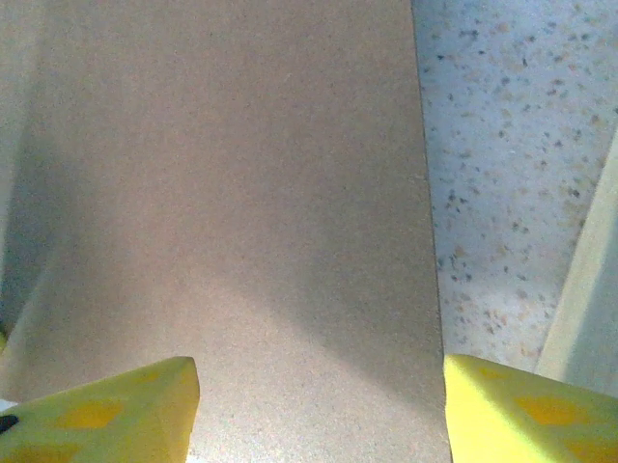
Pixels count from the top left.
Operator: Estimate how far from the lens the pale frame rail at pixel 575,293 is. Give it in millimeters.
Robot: Depth: 118 mm.
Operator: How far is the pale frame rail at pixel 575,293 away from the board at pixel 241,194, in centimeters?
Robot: My estimate is 12.2 cm.
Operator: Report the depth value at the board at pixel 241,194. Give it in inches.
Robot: The camera is 6.0 in from the board at pixel 241,194.
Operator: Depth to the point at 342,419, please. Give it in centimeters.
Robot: Depth: 14.4 cm.
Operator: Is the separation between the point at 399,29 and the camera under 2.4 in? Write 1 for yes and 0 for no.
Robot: 0
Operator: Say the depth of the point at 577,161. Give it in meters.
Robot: It's about 0.117 m away.
